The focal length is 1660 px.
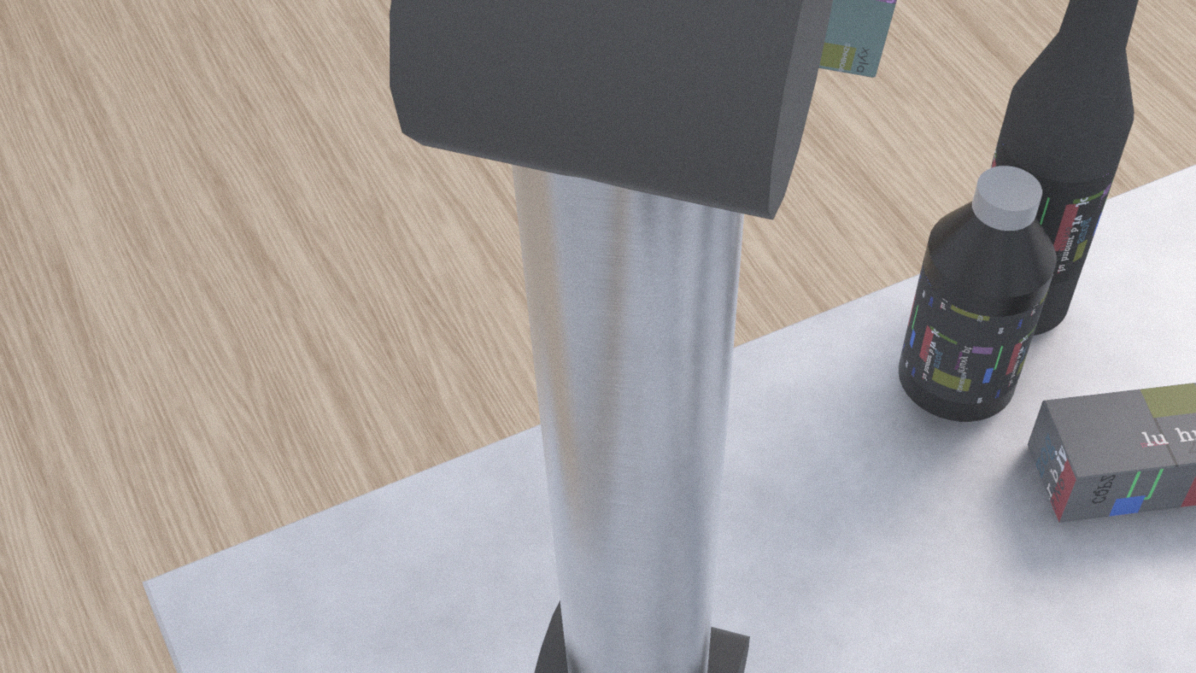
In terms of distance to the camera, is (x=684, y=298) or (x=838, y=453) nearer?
(x=684, y=298)

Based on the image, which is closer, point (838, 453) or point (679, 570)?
point (679, 570)

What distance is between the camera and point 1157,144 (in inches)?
86.46

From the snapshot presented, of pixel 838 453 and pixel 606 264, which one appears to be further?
pixel 838 453

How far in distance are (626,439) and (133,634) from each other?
1399 mm

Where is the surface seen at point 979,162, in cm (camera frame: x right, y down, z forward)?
(49.8, -22.7, 216.8)

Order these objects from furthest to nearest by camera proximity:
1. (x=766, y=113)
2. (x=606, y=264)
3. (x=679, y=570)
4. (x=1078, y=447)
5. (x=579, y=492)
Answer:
(x=1078, y=447)
(x=679, y=570)
(x=579, y=492)
(x=606, y=264)
(x=766, y=113)

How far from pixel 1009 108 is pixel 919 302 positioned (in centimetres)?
10.5

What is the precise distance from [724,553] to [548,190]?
0.493 meters

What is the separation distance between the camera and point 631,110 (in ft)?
0.960

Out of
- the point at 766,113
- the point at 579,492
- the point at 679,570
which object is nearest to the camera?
the point at 766,113

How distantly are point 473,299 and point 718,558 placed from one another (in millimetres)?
1225

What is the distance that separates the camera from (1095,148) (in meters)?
0.793

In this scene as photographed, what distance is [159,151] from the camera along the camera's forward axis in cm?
215.9

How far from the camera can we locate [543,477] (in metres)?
0.831

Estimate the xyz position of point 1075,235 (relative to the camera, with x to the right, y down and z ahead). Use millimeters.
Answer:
(242, -51, 840)

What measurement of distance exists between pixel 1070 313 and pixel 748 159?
0.659 metres

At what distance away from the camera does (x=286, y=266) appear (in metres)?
2.029

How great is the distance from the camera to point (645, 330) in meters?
0.367

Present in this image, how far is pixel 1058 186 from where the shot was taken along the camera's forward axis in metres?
0.813

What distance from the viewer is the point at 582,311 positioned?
0.364 metres

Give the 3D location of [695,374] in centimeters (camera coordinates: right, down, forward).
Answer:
(2.3, 0.9, 39.2)

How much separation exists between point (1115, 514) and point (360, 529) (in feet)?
1.219
